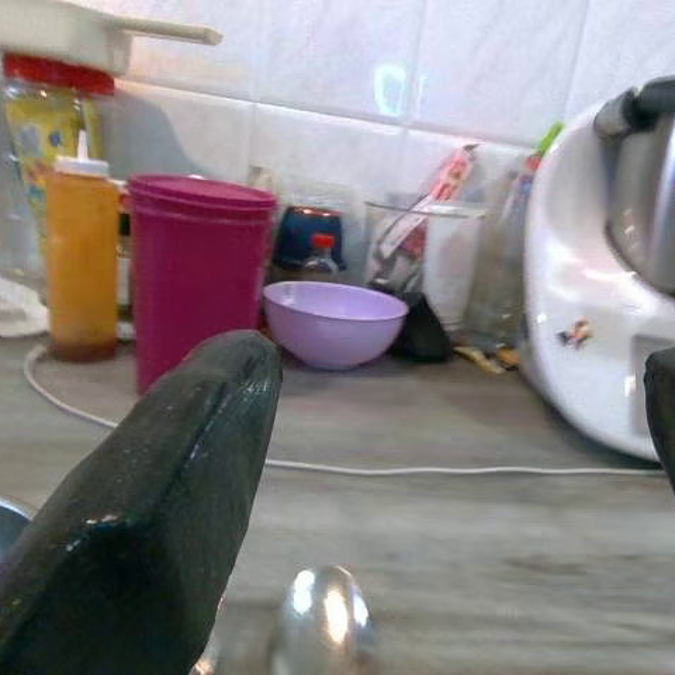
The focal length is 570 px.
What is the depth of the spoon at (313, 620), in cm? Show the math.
Physical size ≈ 3.8 cm
Edge pixels: (277, 620), (370, 620)
Apparent size = 370 − 277 = 93 px
Distance = focal length × physical size ÷ apparent size = 570 × 3.8 ÷ 93 = 23.3 cm
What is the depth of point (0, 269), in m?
0.628
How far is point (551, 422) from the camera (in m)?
0.521
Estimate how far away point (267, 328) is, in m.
0.556
